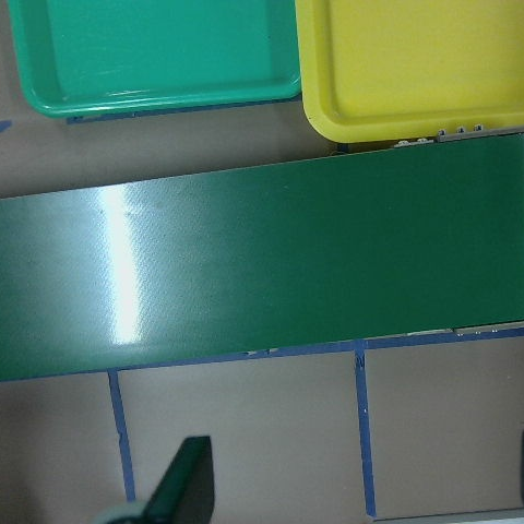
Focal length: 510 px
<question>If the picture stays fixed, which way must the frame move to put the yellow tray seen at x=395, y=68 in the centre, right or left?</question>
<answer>right</answer>
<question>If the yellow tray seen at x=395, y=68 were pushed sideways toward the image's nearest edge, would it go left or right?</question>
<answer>right</answer>
